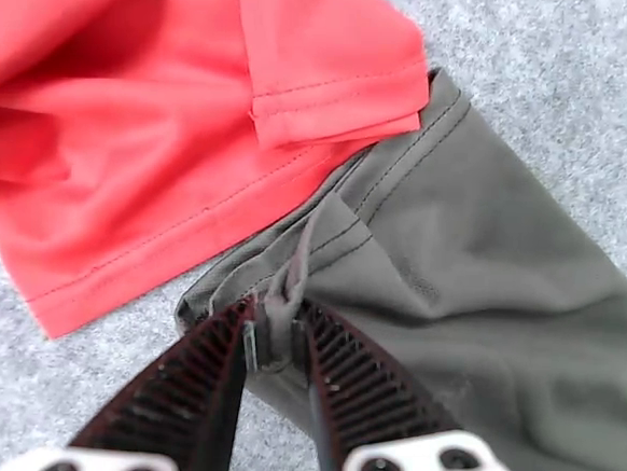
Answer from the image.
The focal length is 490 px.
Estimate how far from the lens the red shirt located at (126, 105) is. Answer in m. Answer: 0.150
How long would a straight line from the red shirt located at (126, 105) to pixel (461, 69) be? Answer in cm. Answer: 12.5
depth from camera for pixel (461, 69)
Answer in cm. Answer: 19.2
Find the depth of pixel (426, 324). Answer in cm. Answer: 19.1
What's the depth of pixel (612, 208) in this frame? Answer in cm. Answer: 21.4
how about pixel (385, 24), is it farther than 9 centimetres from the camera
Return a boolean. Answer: True
